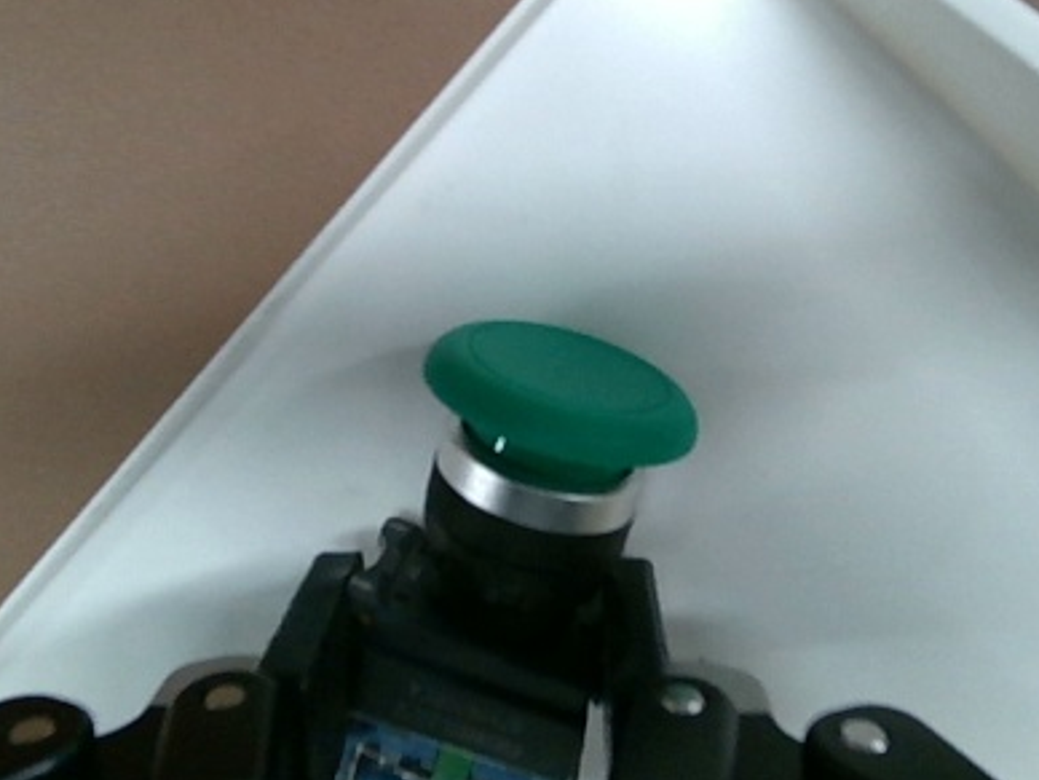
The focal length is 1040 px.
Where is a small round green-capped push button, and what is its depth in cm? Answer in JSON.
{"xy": [563, 411], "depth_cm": 14.0}
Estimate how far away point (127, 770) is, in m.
0.112
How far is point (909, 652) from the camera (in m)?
0.182
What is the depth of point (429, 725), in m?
0.134
